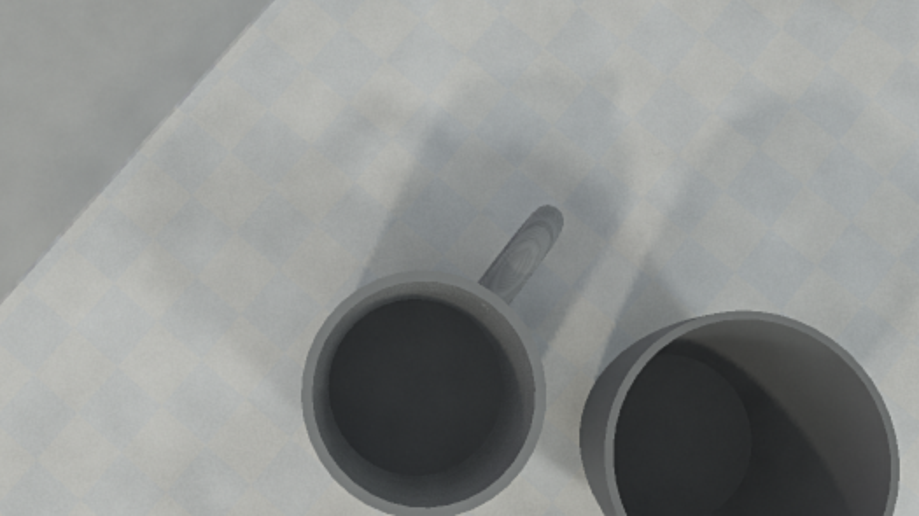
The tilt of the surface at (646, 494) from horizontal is 0 deg.
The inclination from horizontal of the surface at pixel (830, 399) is 87 deg.
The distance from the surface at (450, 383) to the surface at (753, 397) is 10 centimetres.
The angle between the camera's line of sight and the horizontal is 83 deg.
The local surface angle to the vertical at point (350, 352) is 89 deg.
